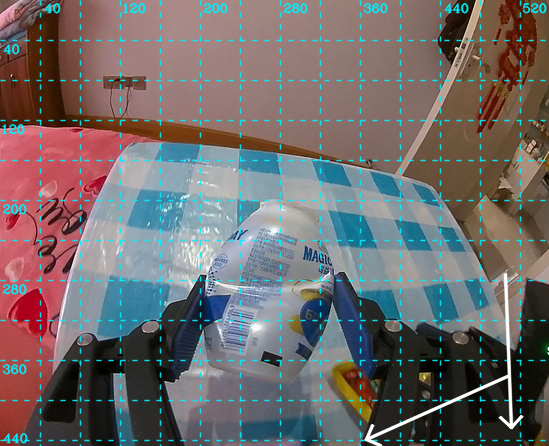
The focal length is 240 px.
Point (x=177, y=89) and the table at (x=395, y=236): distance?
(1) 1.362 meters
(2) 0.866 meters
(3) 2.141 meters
1
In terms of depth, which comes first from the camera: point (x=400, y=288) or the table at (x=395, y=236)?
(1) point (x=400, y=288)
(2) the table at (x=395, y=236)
1
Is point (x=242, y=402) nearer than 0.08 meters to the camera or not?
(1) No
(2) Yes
1
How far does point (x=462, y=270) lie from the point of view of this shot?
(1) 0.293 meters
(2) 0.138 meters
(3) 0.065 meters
1
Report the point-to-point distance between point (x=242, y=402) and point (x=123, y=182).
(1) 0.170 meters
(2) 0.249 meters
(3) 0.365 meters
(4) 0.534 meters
2
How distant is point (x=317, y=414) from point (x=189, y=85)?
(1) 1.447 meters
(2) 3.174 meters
1
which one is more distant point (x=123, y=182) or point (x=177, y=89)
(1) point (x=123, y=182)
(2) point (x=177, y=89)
2
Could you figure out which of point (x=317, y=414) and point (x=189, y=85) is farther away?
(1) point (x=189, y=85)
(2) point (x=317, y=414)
1
